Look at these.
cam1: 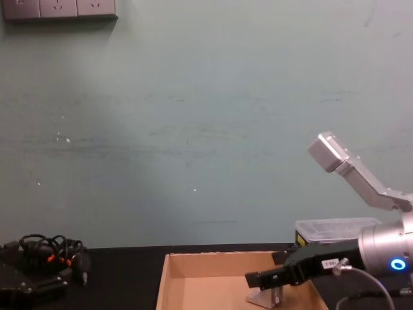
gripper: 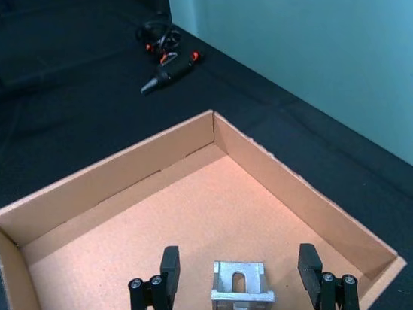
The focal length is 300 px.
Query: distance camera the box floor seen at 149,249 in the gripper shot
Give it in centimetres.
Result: 23.2 cm
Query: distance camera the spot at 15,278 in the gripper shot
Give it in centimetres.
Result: 19.5 cm
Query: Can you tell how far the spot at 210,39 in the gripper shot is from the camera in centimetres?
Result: 96.8 cm
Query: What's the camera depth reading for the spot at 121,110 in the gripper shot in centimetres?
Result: 36.5 cm
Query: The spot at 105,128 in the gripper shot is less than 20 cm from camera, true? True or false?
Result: false
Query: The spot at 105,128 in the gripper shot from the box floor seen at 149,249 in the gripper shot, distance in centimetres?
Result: 16.8 cm
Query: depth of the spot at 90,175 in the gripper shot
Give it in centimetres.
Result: 24.4 cm
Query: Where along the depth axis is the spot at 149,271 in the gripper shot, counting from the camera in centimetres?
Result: 22.0 cm
